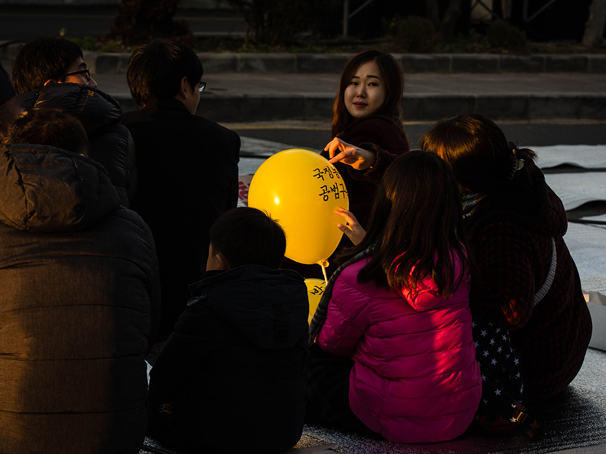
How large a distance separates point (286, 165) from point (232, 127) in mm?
11430

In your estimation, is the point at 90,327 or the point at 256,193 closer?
the point at 90,327

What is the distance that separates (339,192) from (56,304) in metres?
2.59

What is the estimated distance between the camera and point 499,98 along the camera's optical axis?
20.3m

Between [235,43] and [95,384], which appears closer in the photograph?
[95,384]

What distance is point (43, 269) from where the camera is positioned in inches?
148

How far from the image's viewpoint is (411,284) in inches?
176

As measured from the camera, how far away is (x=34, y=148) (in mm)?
3823

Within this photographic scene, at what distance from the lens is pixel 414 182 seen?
4.61 meters

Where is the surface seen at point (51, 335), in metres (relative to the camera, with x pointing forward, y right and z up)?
(3.79, -0.66, -0.28)

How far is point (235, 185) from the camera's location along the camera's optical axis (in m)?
7.02

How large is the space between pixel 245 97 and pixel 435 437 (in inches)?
541

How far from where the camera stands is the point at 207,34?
30380mm

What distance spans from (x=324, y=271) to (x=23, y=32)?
2600cm

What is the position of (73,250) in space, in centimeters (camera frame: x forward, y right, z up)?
(382, -61, -6)

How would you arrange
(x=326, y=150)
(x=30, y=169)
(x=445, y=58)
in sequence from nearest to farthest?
(x=30, y=169) < (x=326, y=150) < (x=445, y=58)

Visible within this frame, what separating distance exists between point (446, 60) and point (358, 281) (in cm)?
2039

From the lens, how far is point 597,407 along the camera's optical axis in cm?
571

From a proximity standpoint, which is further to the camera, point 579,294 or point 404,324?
point 579,294

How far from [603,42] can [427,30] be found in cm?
608

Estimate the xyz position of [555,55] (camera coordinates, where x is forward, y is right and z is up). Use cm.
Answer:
(2622, 462, 313)

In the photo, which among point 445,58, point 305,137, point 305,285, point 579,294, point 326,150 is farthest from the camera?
point 445,58

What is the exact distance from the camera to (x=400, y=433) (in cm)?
482
